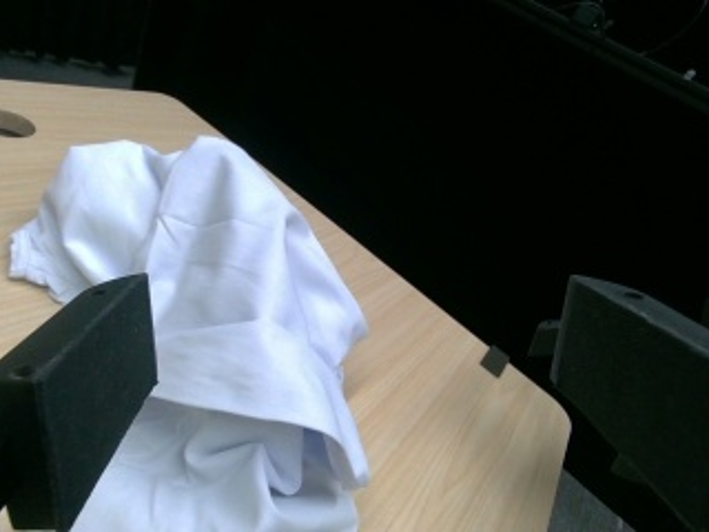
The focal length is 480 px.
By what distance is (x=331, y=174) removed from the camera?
135.1 centimetres

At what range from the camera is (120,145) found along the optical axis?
0.308 metres

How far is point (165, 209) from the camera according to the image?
0.280 meters

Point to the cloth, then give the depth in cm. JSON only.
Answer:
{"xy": [220, 300], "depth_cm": 23.2}

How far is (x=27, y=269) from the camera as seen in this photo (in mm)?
271

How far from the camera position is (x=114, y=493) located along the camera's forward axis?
8.10 inches

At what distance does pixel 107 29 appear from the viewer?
240.8 cm

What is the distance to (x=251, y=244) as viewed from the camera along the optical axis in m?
0.251

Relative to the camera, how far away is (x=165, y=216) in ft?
0.913

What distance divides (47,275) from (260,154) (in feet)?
4.079

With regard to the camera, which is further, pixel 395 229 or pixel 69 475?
pixel 395 229

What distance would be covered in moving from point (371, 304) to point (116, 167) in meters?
0.245

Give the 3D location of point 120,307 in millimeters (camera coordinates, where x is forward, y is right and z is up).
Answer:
(79, -40, -7)

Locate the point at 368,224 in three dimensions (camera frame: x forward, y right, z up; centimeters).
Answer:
(132.3, 3.5, 11.2)

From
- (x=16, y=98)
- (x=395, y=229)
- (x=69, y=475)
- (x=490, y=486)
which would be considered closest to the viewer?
(x=69, y=475)

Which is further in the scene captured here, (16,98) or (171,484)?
(16,98)

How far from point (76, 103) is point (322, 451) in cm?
44.7

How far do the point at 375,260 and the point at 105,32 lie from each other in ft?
8.576
